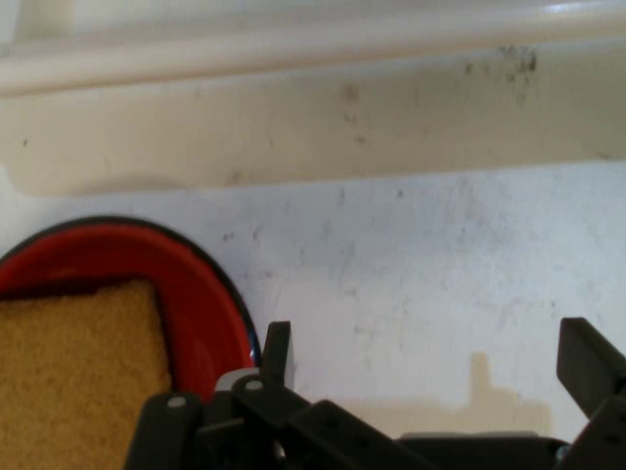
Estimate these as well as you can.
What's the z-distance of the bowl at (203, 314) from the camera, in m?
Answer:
Close to 0.300 m.
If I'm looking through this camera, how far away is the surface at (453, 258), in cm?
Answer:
The camera is 30.1 cm from the surface at (453, 258).
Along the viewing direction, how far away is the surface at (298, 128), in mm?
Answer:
I'd estimate 324 mm.
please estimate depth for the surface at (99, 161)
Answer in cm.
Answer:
Looks like 33.9 cm.
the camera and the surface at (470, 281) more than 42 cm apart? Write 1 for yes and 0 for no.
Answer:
0
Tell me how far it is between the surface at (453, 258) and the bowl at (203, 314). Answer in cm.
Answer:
Somewhere around 12.9 cm.
